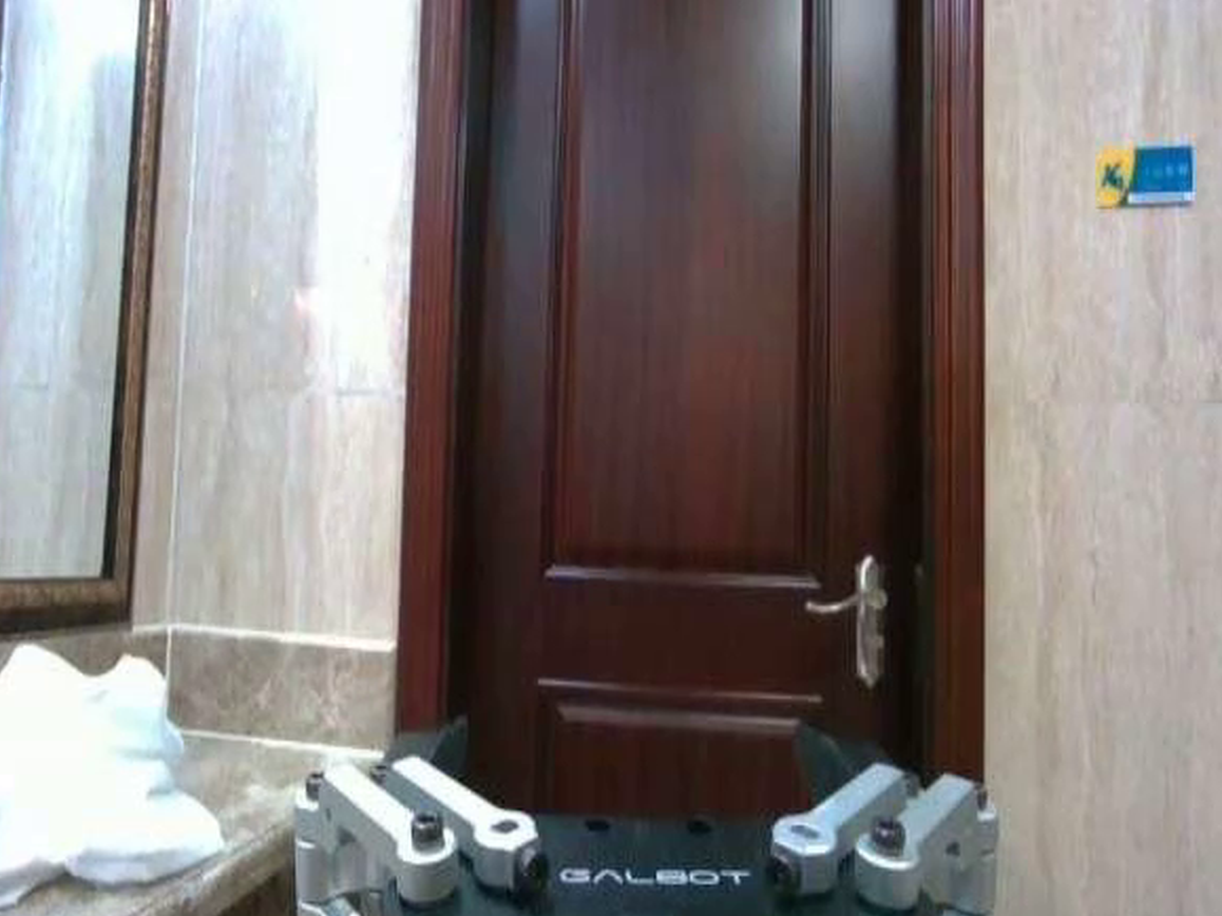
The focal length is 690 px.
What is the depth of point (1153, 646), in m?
0.907
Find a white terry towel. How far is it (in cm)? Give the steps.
Location: (43, 773)
Edge pixels: (17, 650), (65, 870)
Span in pixels = √((65 - 17)² + (870 - 650)²) = 225 px
Physical span ≈ 20.5 cm
Depth = focal length · physical span / span in pixels = 690 · 20.5 / 225 = 62.9 cm
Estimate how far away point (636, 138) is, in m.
1.125
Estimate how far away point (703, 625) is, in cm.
106.9
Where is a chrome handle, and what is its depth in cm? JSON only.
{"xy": [868, 600], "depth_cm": 102.3}
